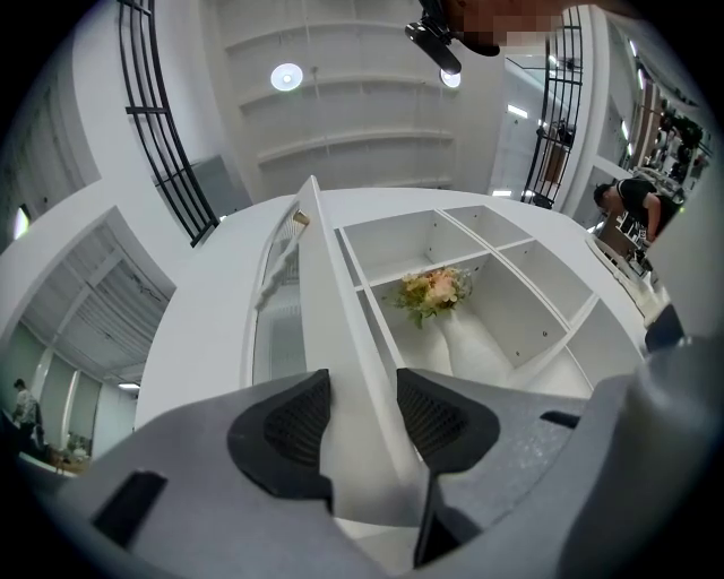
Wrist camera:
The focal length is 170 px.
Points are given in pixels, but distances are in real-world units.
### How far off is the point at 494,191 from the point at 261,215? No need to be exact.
about 6.1 metres

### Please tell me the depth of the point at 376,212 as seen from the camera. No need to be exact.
about 1.2 metres

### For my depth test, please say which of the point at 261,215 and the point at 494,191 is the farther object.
the point at 494,191

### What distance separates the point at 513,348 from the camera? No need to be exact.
about 0.4 metres

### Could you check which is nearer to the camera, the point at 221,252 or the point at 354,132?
the point at 221,252

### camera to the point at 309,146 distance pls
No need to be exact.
about 3.2 metres

